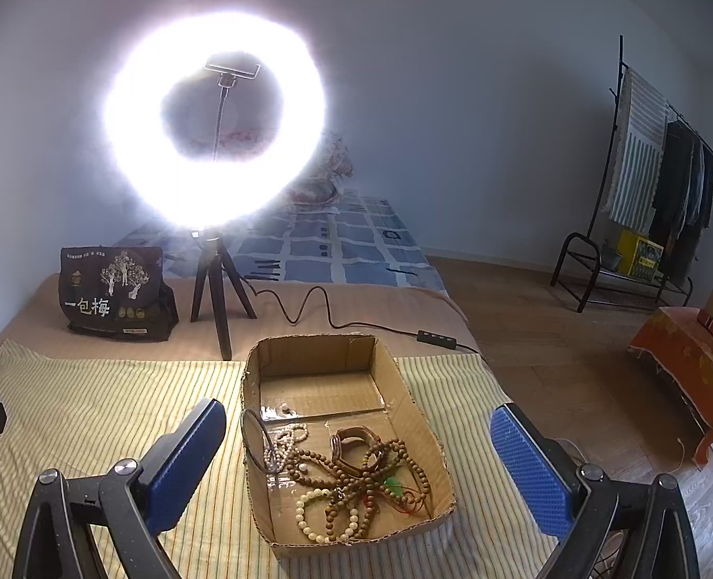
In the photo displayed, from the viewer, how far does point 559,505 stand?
5.5cm

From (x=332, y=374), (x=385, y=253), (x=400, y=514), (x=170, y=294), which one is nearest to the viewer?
(x=400, y=514)

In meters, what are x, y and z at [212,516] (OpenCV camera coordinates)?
(-0.141, 0.219, 0.230)

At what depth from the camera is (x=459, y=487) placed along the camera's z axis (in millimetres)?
293

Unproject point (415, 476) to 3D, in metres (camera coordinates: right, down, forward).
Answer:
(0.064, 0.200, 0.298)

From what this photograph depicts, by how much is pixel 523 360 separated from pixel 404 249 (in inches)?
24.43

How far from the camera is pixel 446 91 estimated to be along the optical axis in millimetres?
1440

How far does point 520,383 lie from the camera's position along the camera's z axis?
953 millimetres

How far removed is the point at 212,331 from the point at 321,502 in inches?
13.66

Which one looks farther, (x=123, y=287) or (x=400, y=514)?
(x=123, y=287)

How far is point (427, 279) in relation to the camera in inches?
31.37

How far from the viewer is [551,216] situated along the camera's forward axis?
1.786 meters

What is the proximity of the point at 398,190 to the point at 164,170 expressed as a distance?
4.907 ft

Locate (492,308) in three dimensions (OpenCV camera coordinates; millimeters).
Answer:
(634, 84, 1399)

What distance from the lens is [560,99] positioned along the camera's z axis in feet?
4.628

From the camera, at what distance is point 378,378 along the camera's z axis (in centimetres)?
41.5

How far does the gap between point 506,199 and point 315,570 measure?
6.482ft

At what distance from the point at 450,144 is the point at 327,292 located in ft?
4.458

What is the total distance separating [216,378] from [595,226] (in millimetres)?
2058

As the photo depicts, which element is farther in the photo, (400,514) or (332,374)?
(332,374)

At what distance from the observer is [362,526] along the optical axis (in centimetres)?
23.9

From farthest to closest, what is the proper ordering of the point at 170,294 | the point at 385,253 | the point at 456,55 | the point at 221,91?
the point at 456,55
the point at 385,253
the point at 170,294
the point at 221,91

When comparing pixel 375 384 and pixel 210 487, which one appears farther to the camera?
pixel 375 384
